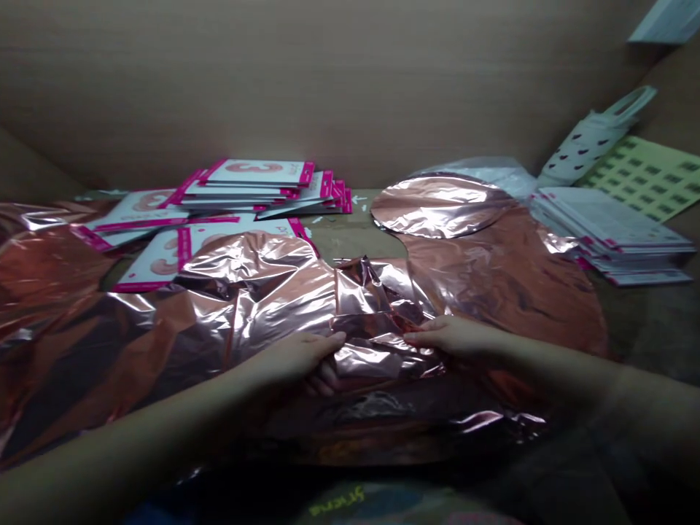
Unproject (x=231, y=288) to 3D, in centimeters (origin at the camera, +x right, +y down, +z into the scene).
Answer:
(-16.6, 4.9, 35.1)

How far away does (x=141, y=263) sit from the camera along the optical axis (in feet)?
1.340

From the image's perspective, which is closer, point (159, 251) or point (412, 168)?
point (159, 251)

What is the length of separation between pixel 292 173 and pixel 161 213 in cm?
26.0

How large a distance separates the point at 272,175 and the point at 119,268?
0.325 m

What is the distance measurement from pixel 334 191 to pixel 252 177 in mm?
154

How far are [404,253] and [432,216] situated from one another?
0.135 metres

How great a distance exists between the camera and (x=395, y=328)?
29.7 centimetres

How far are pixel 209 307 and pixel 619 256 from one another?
0.637m

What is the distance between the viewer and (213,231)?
0.422m

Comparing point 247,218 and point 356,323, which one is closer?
point 356,323

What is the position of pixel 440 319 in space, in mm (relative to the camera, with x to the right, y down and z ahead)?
(107, 87, 263)

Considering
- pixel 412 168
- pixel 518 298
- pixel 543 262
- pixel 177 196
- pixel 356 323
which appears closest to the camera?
pixel 356 323

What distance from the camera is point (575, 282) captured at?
35.4 centimetres

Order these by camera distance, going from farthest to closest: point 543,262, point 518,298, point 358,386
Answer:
point 543,262 → point 518,298 → point 358,386

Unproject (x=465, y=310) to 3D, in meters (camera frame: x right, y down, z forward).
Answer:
(0.169, 0.093, 0.327)

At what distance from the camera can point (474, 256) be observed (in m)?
0.409

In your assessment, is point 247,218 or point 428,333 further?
point 247,218

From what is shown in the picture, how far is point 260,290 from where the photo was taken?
1.172 ft

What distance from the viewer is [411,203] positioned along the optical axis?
517 mm

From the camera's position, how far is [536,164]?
512 mm

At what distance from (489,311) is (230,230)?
45.4 cm

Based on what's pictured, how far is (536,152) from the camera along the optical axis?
503mm
